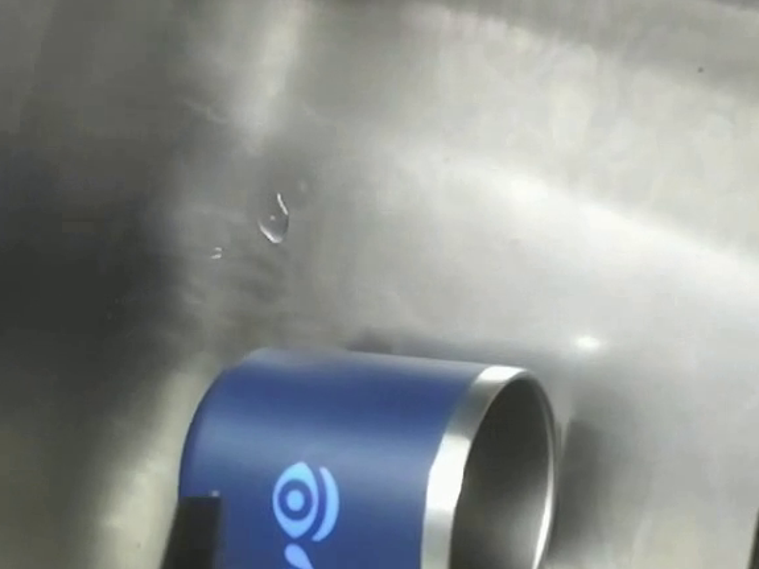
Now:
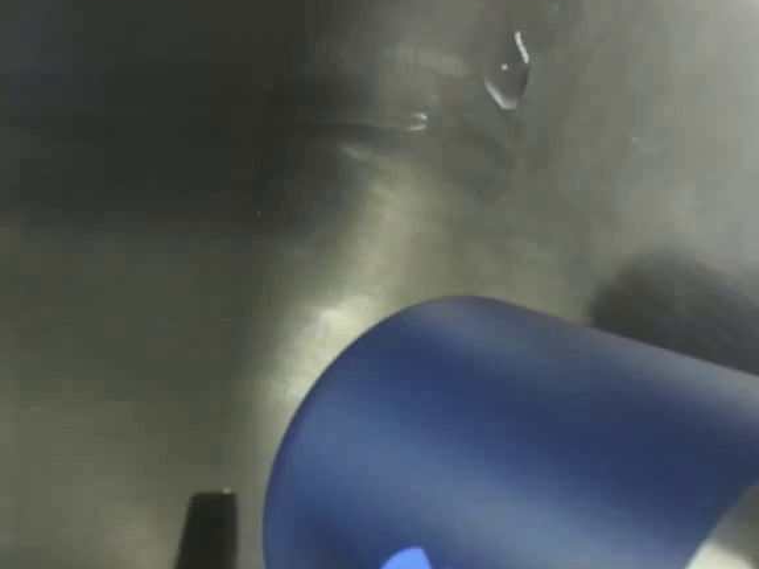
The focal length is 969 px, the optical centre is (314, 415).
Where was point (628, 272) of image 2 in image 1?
[364, 332]
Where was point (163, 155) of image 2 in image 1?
[52, 274]
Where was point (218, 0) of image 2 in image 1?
[91, 174]
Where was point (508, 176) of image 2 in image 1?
[280, 283]
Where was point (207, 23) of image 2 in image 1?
[84, 188]
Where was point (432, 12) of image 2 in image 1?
[219, 186]
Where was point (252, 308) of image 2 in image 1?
[96, 390]
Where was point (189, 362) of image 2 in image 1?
[54, 431]
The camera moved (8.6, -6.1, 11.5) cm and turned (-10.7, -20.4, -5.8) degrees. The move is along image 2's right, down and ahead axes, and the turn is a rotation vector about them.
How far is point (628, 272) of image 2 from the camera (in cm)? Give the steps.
In image 1: (364, 332)
Lens distortion: small
With the camera's turn undone = (364, 332) rotated by (10.7, 20.4, 5.8) degrees = (761, 152)
Disparity in x = 761 − 628 = 133 px
Pixels from centre = 761 − 314 = 447 px
Depth = (focal length × move right − pixels from centre × move ahead) / disparity = (969 × 8.6 − 447 × 11.5) / 133 = (8333.4 − 5140.5) / 133 = 3192.9 / 133 = 24.0 cm
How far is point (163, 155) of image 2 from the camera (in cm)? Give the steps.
In image 1: (52, 274)
Lens distortion: small
With the camera's turn undone = (52, 274) rotated by (10.7, 20.4, 5.8) degrees = (425, 78)
Disparity in x = 425 − 163 = 262 px
Pixels from centre = 425 − 314 = 111 px
Depth = (focal length × move right − pixels from centre × move ahead) / disparity = (969 × 8.6 − 111 × 11.5) / 262 = (8333.4 − 1276.5) / 262 = 7056.9 / 262 = 26.9 cm
